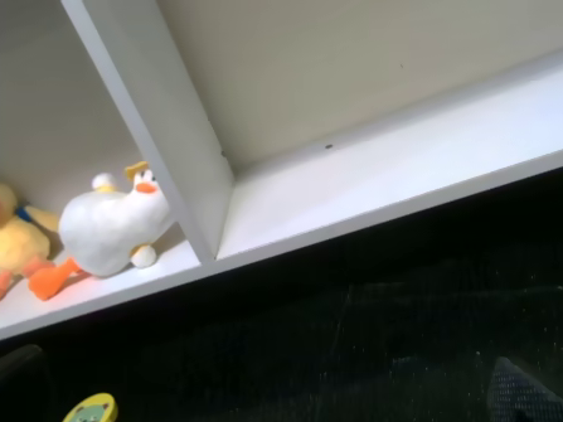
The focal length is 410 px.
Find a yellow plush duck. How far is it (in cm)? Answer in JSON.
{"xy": [14, 243], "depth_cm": 44.6}
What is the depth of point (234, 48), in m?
0.43
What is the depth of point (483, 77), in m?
0.43
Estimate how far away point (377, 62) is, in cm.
43.1
